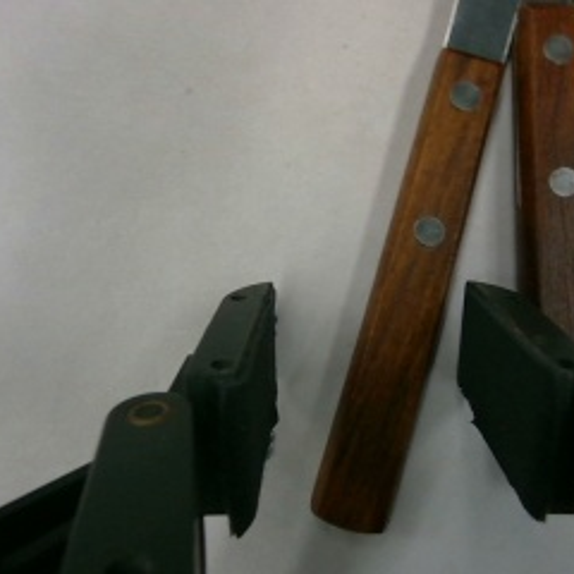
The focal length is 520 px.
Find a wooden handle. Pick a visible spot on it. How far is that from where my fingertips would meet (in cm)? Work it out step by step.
Where the fingertips would meet: pixel (371, 322), depth ≈ 11.4 cm
Wooden handle: pixel (393, 357), depth ≈ 10.6 cm
Ahead = object depth − fingertip depth = 10.6 − 11.4 = -0.8 cm
Right of the fingertips ≈ 0.4 cm
Down from the fingertips ≈ 0.7 cm
Distance = √(ahead² + right² + down²) = √((-0.8)² + 0.4² + 0.7²) = 1.1 cm
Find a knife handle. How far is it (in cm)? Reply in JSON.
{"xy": [558, 257], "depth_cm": 10.4}
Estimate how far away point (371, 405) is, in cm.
10.5
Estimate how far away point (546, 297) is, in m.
0.098
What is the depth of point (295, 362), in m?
0.112
